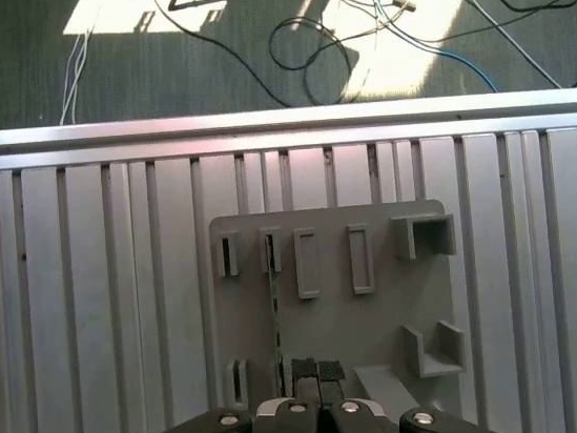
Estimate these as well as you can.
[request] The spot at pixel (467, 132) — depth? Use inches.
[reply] The spot at pixel (467, 132) sits about 14.8 in away.
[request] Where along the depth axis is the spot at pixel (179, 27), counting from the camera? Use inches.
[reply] That's 48.0 in.
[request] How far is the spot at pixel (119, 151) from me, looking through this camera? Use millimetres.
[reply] Around 369 mm.
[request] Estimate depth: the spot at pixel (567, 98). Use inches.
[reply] 14.8 in from the camera.
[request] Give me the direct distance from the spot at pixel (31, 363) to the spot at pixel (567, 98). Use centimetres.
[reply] About 53.5 cm, straight-line.
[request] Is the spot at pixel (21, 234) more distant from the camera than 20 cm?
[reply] Yes.
